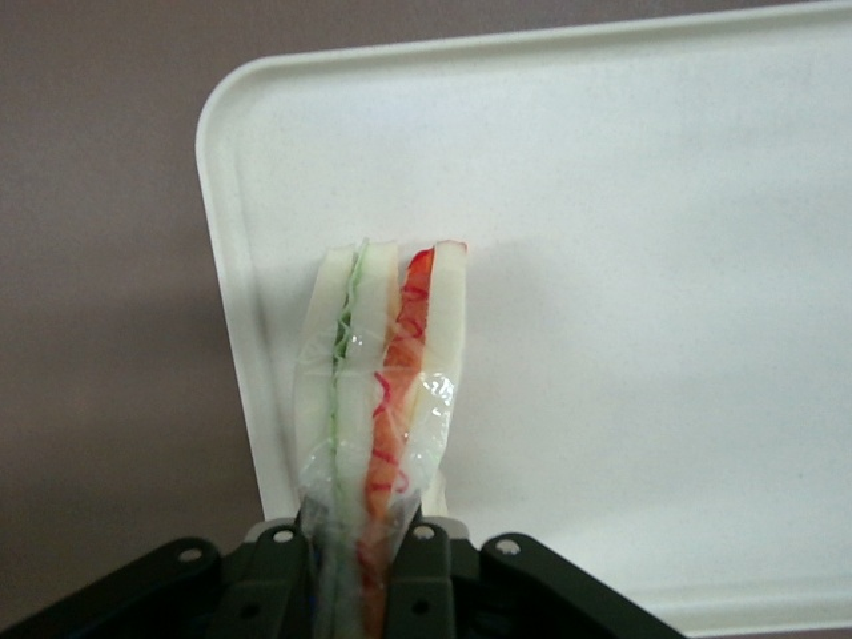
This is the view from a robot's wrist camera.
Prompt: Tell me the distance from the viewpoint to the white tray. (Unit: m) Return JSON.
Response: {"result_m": 0.210}

